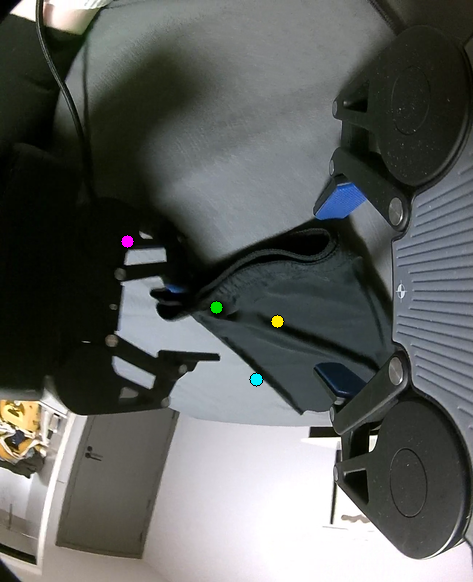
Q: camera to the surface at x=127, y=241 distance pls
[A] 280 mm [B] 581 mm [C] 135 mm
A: [C] 135 mm
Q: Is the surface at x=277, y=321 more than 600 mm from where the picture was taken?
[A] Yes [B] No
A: [B] No
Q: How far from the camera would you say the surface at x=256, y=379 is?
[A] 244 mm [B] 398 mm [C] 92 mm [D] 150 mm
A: [B] 398 mm
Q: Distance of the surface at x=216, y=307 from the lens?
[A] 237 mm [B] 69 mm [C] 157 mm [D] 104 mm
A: [A] 237 mm
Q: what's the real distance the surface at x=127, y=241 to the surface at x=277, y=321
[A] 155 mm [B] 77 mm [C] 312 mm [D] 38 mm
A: [A] 155 mm
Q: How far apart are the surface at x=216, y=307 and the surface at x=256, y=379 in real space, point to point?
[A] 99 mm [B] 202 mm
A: [B] 202 mm
